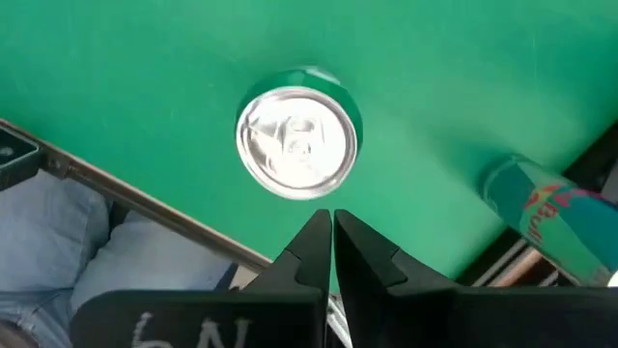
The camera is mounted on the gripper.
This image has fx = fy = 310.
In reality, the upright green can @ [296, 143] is 6 centimetres wide.
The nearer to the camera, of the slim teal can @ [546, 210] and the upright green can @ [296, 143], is the upright green can.
